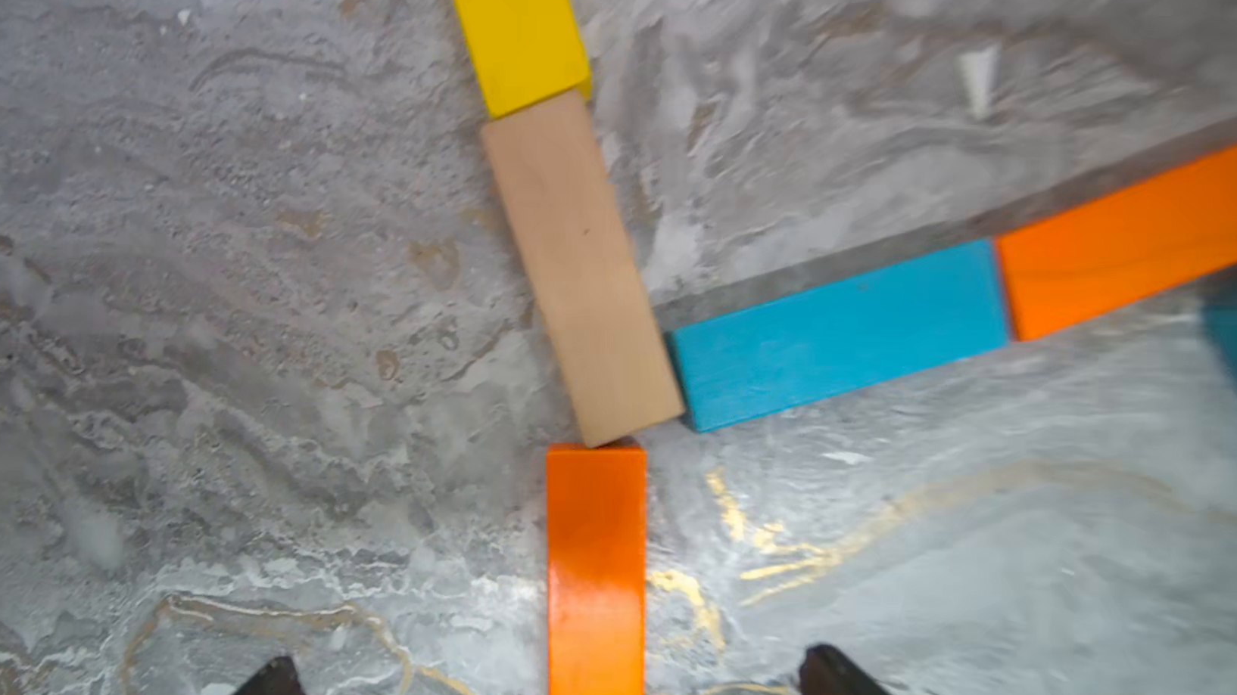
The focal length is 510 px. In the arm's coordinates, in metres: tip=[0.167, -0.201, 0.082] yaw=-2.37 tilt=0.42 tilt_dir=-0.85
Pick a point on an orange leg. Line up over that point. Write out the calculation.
Orange leg: pixel (596, 601)
Spot straight below the gripper: (550, 560)
Gap right in the picture: about 0.013 m
Gap up in the picture: about -0.011 m
Picture right, in the arm's axes = (cos(yaw), sin(yaw)) = (cos(-2.37), sin(-2.37)) = (-0.717, -0.697)
Picture up, in the arm's axes = (-sin(yaw), cos(yaw)) = (0.697, -0.717)
Move = gap right * picture right + gap up * picture up = 0.013 * (-0.717, -0.697) + (-0.011) * (0.697, -0.717) = (-0.017, -0.001) m
Target = tip + move = (0.167, -0.201) + (-0.017, -0.001) = (0.150, -0.202) m
Length of the move = sqrt((-0.017)^2 + (-0.001)^2) = 0.017 m
Lined up to begin with (within 0.02 m)? 0.017 < 0.02, so yes
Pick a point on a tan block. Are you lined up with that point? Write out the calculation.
Tan block: pixel (577, 265)
Spot straight below the gripper: (550, 560)
Gap right in the picture: about 0.007 m
Gap up in the picture: about 0.078 m
Picture right, in the arm's axes = (cos(yaw), sin(yaw)) = (cos(-2.37), sin(-2.37)) = (-0.717, -0.697)
Picture up, in the arm's axes = (-sin(yaw), cos(yaw)) = (0.697, -0.717)
Move = gap right * picture right + gap up * picture up = 0.007 * (-0.717, -0.697) + 0.078 * (0.697, -0.717) = (0.049, -0.061) m
Target = tip + move = (0.167, -0.201) + (0.049, -0.061) = (0.216, -0.262) m
Length of the move = sqrt(0.049^2 + (-0.061)^2) = 0.078 m
Lined up (within 0.02 m)? 0.078 >= 0.02, so no
